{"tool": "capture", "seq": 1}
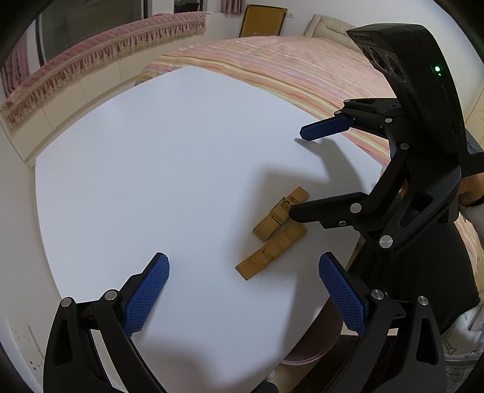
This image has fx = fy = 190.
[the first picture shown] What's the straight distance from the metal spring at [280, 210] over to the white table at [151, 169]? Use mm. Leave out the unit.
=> 118
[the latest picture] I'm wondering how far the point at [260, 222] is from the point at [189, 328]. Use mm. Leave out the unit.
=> 87
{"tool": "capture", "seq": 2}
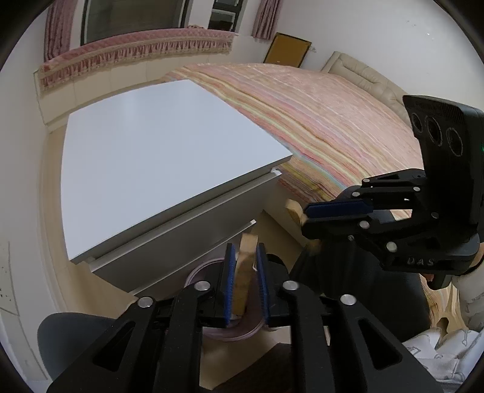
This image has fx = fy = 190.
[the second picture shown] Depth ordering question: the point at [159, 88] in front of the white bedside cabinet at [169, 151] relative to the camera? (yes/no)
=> No
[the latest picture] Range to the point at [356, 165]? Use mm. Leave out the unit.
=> 489
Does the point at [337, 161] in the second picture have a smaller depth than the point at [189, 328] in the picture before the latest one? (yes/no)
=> No
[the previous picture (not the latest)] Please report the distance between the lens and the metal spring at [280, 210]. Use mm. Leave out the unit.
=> 135
